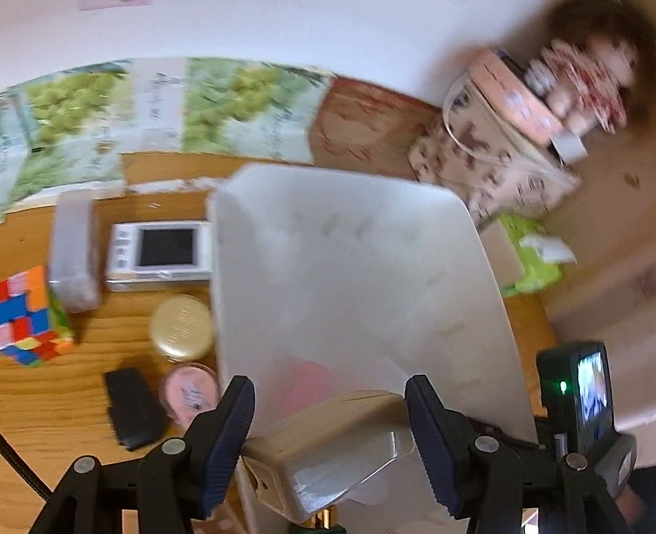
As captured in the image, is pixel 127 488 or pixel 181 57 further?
pixel 181 57

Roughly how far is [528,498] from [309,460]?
0.07 m

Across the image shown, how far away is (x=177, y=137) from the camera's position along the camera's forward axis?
13.54 inches

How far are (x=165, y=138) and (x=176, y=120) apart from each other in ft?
0.08

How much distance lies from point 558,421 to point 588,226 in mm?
355

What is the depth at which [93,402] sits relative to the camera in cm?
19.3

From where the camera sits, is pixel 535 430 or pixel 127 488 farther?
pixel 535 430

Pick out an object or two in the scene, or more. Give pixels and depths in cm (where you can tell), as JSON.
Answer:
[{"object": "clear plastic box", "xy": [74, 254]}, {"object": "white bin", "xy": [378, 243], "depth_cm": 36.9}, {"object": "beige plastic adapter block", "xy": [326, 456], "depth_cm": 9.0}, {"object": "colour cube", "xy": [29, 317]}, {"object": "black block", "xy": [132, 413], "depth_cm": 18.3}, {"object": "gold lid", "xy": [182, 328], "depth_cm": 23.7}]

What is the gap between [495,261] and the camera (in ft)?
1.34

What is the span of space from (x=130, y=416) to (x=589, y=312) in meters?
0.59

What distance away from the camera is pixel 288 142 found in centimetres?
39.7

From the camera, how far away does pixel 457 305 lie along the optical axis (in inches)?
12.72

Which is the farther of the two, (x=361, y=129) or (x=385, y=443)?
(x=361, y=129)

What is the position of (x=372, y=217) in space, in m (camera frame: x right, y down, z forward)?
(0.046, -0.052, 0.336)

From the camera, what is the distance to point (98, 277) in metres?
0.24

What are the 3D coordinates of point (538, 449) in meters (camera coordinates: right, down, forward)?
(0.179, 0.148, 0.196)

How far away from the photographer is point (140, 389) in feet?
0.64

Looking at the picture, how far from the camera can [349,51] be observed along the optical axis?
308 millimetres
